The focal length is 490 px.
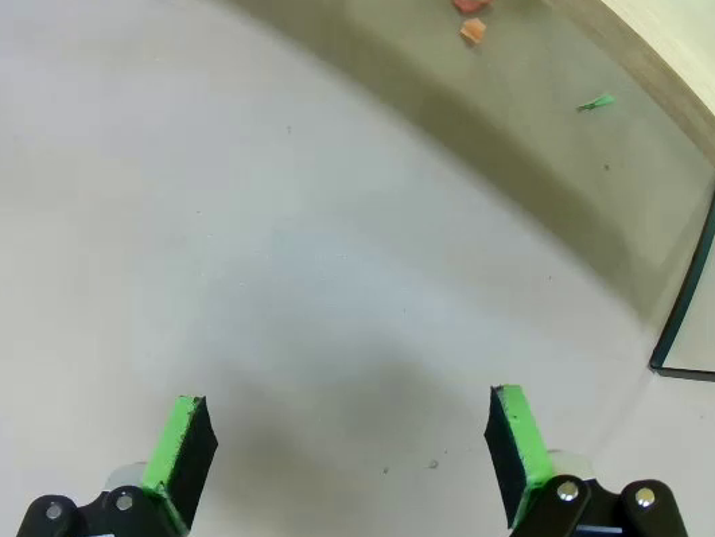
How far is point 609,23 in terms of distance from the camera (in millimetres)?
103

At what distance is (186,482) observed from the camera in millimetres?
104

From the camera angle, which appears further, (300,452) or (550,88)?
(550,88)

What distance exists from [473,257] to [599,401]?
12.0cm

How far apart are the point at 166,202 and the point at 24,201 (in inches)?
3.38

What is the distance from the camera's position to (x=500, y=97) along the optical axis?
0.879ft

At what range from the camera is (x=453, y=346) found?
0.823 feet

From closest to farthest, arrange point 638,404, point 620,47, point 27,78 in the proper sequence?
point 620,47 → point 27,78 → point 638,404

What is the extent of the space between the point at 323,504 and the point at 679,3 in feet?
0.858

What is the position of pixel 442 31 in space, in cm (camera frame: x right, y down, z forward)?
(5.2, -14.2, 26.6)

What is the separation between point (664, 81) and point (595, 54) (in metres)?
0.218

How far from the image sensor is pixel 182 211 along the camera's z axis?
0.236 meters

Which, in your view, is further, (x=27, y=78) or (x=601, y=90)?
(x=601, y=90)

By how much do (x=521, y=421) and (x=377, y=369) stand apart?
5.42 inches

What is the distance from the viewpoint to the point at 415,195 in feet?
0.834

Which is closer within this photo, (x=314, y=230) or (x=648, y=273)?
(x=314, y=230)

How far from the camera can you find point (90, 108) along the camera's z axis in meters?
0.232

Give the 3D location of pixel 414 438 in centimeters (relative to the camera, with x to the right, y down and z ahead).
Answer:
(3.0, 8.9, 24.4)

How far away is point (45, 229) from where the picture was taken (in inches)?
8.81

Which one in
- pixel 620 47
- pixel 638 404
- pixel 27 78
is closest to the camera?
pixel 620 47

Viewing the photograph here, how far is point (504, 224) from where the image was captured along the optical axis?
0.261 m

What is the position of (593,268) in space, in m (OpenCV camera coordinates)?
(0.140, 0.000, 0.267)

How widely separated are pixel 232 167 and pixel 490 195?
140 mm
